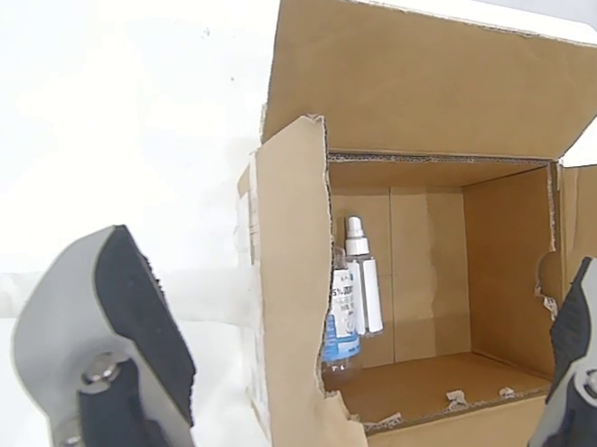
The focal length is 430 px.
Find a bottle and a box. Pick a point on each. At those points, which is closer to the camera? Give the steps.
Bottle: at (358, 252), depth ≈ 49.7 cm
Box: at (433, 129), depth ≈ 35.9 cm
Depths: 35.9 < 49.7
Answer: box
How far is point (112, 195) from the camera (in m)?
0.43
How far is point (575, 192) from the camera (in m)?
0.44
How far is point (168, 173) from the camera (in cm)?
45.1
